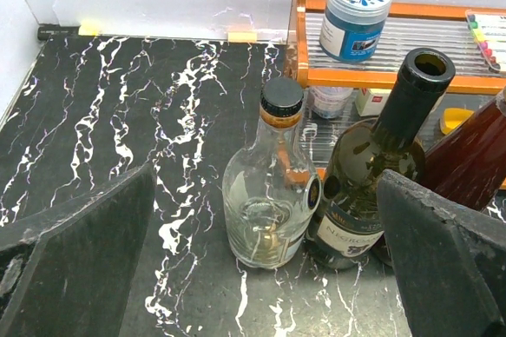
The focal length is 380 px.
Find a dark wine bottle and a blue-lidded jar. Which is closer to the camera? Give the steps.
Dark wine bottle: pixel (471, 158), depth ≈ 28.2 cm
Blue-lidded jar: pixel (358, 0), depth ≈ 36.5 cm
Depths: 28.2 < 36.5
Closer: dark wine bottle
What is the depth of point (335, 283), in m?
0.42
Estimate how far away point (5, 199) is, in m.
0.46
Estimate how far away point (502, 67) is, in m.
0.41
